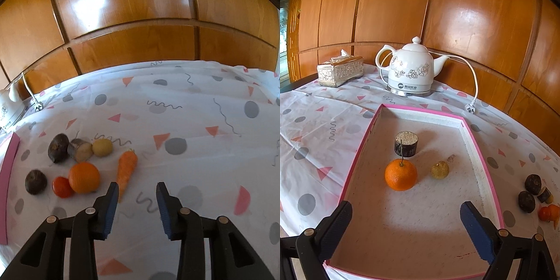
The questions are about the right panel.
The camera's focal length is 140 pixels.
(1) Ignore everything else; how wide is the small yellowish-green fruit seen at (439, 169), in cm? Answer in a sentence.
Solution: The true width of the small yellowish-green fruit seen at (439, 169) is 2.7 centimeters.
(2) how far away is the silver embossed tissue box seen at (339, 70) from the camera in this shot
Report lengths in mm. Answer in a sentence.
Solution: Seen from the camera, the silver embossed tissue box seen at (339, 70) lies at a depth of 401 millimeters.
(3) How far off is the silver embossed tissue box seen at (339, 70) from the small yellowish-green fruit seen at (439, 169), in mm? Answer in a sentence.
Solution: Measured in 3D, the distance from the small yellowish-green fruit seen at (439, 169) to the silver embossed tissue box seen at (339, 70) is 489 millimeters.
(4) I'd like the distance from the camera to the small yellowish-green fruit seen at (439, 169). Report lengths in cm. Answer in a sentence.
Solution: The small yellowish-green fruit seen at (439, 169) lies at roughly 18.9 centimeters from the camera.
